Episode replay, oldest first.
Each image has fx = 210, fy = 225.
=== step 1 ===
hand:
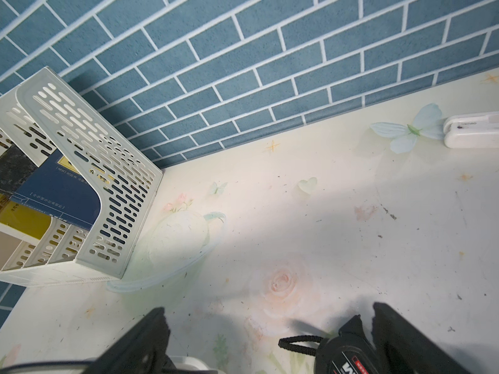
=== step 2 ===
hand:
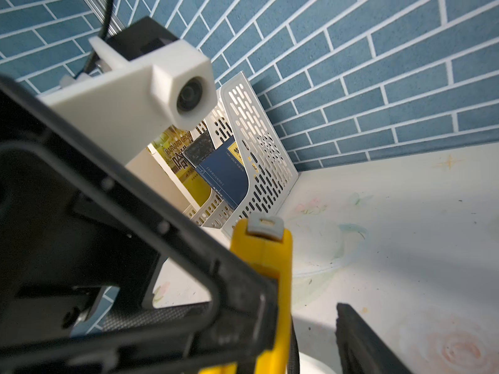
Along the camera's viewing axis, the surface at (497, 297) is 18.1 centimetres out.
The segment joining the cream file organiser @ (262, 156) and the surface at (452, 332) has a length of 38.6 centimetres.
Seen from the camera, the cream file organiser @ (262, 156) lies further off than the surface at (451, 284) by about 26.6 centimetres.
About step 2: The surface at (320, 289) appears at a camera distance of 29.3 centimetres.
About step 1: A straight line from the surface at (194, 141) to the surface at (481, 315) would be 57.0 centimetres long.
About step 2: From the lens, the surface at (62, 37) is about 61.4 centimetres away.
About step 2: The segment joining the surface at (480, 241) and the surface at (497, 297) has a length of 6.3 centimetres.
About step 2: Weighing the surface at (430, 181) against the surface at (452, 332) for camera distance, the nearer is the surface at (452, 332).
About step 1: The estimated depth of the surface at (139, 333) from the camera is 8.0 centimetres.
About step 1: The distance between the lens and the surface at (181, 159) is 61.1 centimetres.
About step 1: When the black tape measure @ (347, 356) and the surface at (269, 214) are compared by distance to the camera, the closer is the black tape measure @ (347, 356).
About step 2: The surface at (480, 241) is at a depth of 22.2 centimetres.
